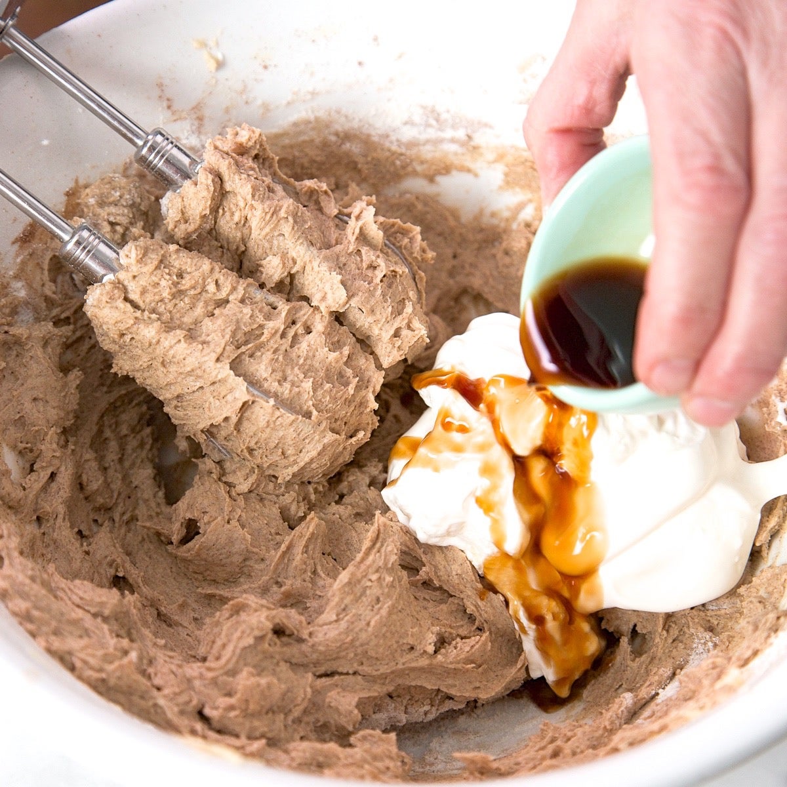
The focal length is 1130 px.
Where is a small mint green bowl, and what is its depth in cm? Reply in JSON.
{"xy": [599, 233], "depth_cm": 27.7}
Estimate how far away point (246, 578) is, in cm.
30.9
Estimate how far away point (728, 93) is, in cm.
21.7
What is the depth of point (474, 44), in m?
0.347
